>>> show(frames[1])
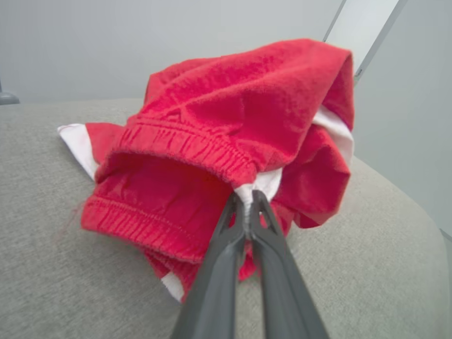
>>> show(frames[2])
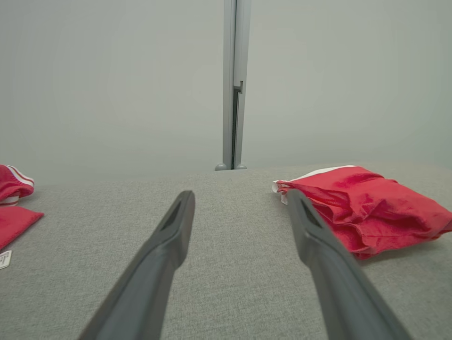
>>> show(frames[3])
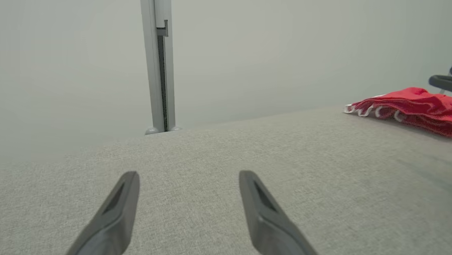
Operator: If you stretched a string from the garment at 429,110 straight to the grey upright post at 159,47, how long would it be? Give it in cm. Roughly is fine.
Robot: About 54 cm, straight-line.
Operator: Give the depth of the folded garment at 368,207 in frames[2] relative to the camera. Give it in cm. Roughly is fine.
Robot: I'd estimate 24 cm.
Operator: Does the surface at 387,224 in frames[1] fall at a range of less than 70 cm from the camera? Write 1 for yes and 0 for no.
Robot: 1
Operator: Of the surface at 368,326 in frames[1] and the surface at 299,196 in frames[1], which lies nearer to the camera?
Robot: The surface at 299,196 in frames[1], by the look of it.
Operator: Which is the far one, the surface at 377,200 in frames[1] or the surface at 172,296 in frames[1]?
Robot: The surface at 377,200 in frames[1], I'd say.
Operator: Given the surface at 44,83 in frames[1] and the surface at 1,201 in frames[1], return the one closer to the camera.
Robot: The surface at 1,201 in frames[1] is nearer.
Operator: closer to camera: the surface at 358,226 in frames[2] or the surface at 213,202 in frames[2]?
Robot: The surface at 358,226 in frames[2] is closer to the camera.
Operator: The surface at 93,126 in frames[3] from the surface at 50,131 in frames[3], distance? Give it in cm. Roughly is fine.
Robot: I get 11 cm.
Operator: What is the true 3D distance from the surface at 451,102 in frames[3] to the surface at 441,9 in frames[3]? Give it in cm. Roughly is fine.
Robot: Just about 71 cm.
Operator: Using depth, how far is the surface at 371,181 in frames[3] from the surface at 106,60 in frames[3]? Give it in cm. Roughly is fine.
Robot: ~57 cm
